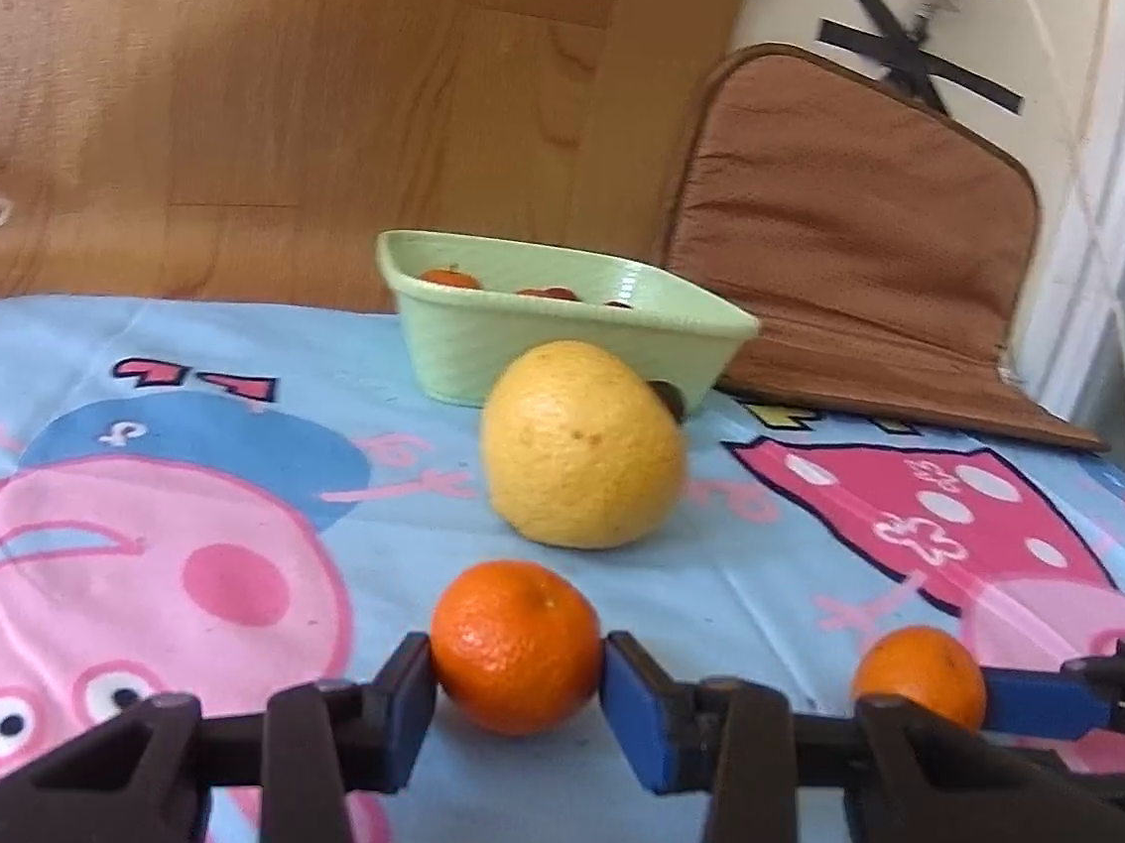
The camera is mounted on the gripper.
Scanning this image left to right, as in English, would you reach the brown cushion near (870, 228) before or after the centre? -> After.
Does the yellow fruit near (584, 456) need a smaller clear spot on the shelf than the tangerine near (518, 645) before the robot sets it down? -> No.
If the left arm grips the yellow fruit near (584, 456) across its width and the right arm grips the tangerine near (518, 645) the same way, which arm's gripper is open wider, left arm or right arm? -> Left arm.
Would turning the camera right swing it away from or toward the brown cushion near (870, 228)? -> Toward.
